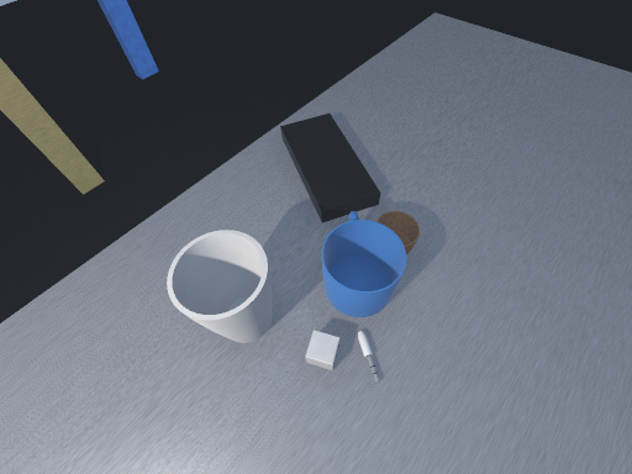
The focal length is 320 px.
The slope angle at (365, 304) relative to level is 89 degrees.
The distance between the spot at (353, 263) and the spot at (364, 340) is 10.8 centimetres.
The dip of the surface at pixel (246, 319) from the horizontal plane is 85 degrees.
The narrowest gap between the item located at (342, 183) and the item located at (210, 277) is 13.8 centimetres.
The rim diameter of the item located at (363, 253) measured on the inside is 9.2 centimetres.
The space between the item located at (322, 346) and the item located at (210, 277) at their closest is 5.3 centimetres.
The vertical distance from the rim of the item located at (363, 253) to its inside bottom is 8.1 centimetres.
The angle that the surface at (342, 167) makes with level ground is 0 degrees.
